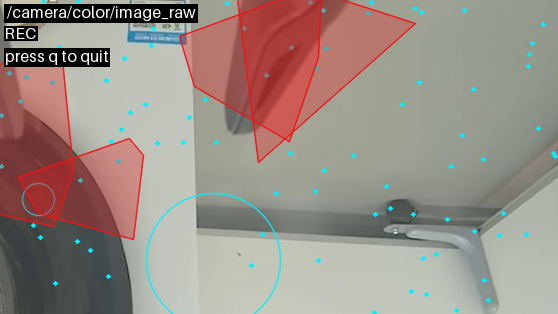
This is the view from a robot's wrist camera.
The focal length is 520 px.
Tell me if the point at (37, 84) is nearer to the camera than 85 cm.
yes
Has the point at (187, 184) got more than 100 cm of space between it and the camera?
no
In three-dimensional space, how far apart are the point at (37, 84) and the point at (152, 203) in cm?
about 17.6 cm
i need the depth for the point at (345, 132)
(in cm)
about 98.6 cm
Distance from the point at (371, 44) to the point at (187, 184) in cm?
about 42.6 cm
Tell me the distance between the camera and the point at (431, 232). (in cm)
about 122.6 cm
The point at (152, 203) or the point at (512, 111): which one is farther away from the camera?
the point at (512, 111)
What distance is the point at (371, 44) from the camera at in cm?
about 80.5 cm
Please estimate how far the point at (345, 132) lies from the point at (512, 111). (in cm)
about 26.2 cm
